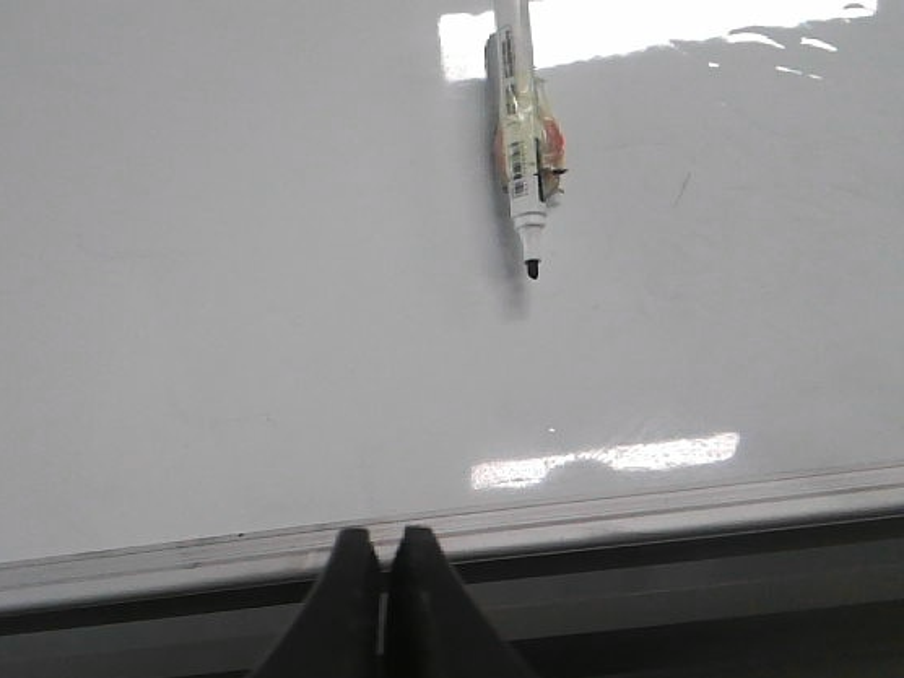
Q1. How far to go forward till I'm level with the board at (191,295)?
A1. about 23.6 cm

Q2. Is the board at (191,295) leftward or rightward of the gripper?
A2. left

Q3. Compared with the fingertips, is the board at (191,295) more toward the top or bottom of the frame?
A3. top

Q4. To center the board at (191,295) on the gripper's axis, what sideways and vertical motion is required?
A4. left: 8.0 cm, down: 2.4 cm

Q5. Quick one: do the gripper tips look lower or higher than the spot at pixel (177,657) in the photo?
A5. higher

